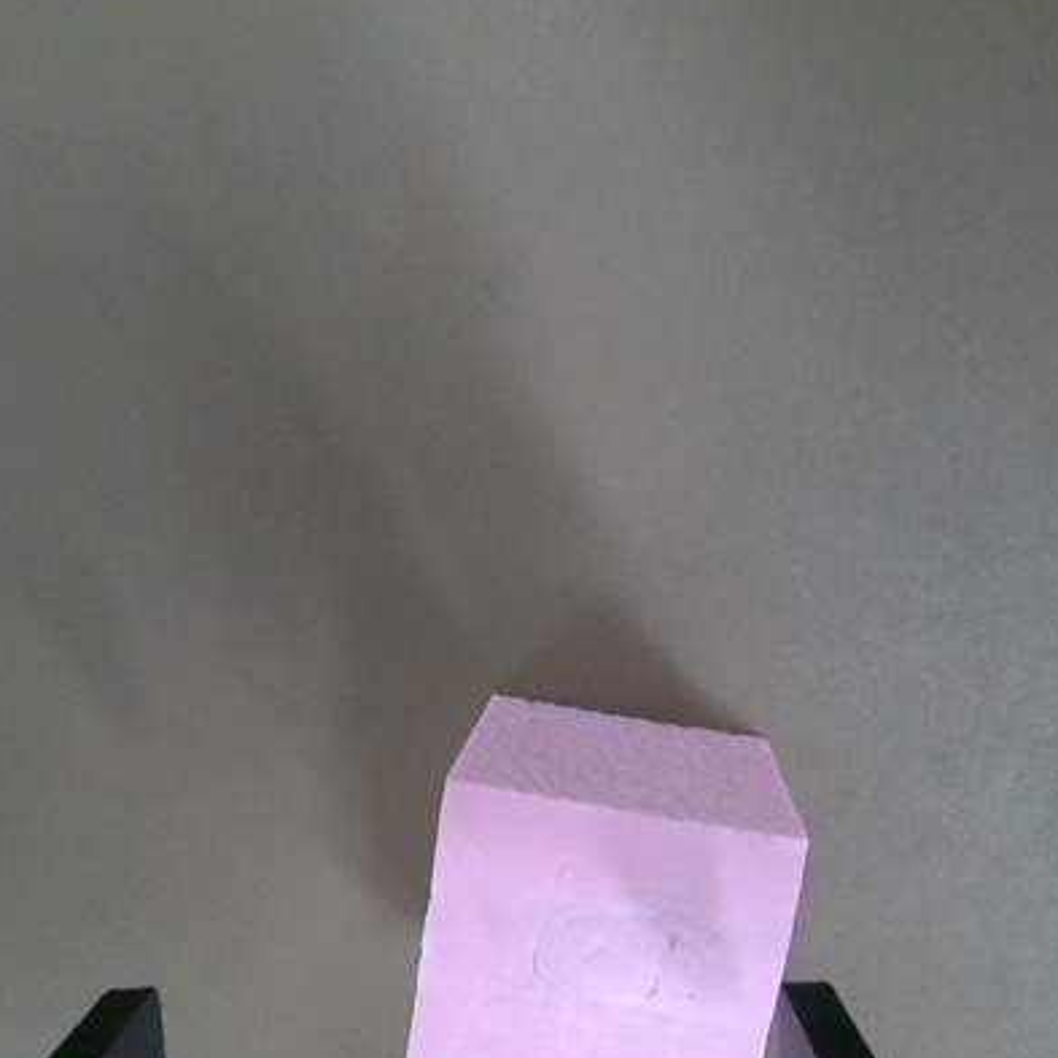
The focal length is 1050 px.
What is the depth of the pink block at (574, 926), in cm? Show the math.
True size ≈ 5.7 cm
Endpoints: (432, 899), (781, 966)
Size in pixels = √((781 − 432)² + (966 − 899)²) = 355 px
Depth = focal length × true size / size in pixels = 1050 × 5.7 / 355 = 16.9 cm
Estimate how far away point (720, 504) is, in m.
0.218
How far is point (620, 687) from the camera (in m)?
0.225
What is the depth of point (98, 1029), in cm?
13.4
